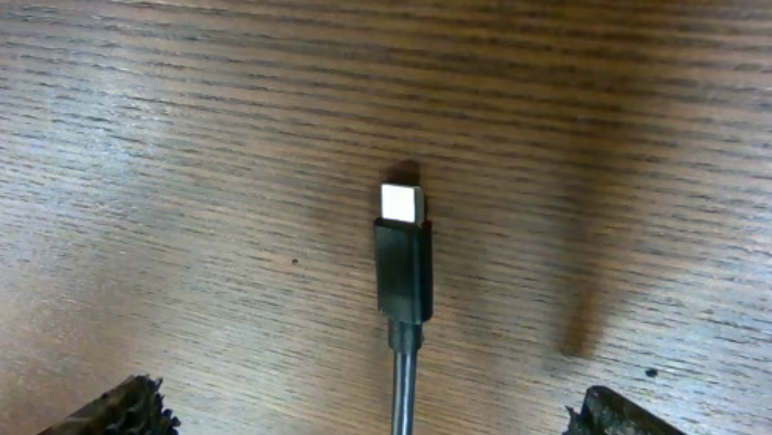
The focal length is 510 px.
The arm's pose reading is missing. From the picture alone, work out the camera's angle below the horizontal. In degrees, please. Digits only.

53

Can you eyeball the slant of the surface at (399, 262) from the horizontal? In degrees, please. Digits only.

14

